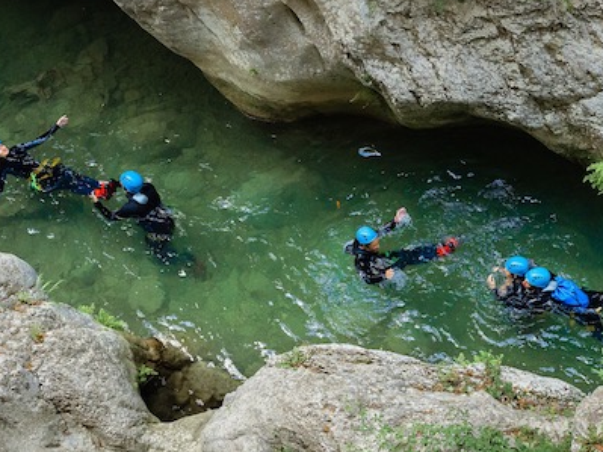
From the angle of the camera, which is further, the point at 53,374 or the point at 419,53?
the point at 419,53

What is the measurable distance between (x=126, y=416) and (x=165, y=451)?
0.47m

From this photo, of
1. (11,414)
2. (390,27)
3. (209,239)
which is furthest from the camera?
(209,239)

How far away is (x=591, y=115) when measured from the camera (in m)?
8.94

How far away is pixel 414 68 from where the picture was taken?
9.33 m

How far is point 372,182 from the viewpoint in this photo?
10.9 m

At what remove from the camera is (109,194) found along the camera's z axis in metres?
10.6

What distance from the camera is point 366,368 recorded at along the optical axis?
7910mm

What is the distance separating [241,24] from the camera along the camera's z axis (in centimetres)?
990

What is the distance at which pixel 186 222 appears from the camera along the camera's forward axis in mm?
11000

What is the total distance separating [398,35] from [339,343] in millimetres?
3359

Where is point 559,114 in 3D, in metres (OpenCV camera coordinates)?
(2.83, -1.22, 9.12)

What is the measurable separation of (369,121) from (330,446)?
564cm

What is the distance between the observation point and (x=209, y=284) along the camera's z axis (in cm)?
1041

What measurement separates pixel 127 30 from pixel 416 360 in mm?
7358

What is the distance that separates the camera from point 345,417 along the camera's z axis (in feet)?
23.4

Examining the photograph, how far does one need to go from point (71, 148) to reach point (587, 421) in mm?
8039

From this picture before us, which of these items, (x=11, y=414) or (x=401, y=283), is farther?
(x=401, y=283)

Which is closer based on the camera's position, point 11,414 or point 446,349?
point 11,414

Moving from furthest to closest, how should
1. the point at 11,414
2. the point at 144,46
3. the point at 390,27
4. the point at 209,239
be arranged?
1. the point at 144,46
2. the point at 209,239
3. the point at 390,27
4. the point at 11,414

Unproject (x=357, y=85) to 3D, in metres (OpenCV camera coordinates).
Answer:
(0.71, -1.76, 10.61)

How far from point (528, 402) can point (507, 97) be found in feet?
11.5

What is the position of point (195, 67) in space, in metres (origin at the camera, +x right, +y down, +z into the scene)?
(-1.52, -2.30, 12.50)
